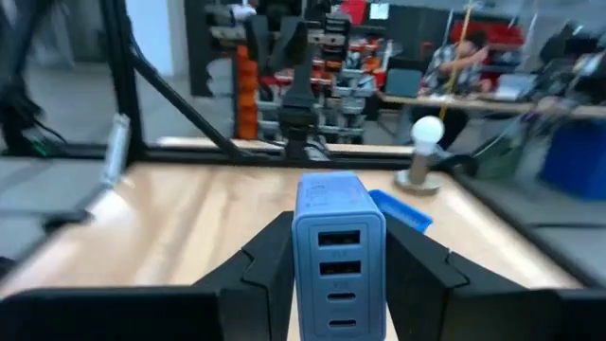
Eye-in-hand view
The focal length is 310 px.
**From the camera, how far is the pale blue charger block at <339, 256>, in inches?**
I'd estimate 3 in.

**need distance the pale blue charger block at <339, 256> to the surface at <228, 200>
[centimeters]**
Just about 50 cm.

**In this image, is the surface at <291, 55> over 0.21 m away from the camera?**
yes

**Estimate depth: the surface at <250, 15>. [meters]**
Somewhere near 0.36 m.

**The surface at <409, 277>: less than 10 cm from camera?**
yes

